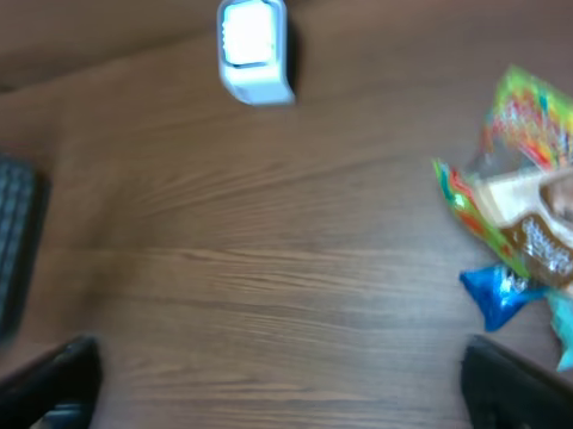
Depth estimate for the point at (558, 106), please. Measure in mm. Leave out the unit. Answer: 398
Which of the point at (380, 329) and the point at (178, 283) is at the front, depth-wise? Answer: point at (380, 329)
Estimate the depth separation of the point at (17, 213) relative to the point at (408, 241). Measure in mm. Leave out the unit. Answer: 238
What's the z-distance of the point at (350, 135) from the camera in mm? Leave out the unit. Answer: 502
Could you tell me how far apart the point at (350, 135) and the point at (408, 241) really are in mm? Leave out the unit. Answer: 156
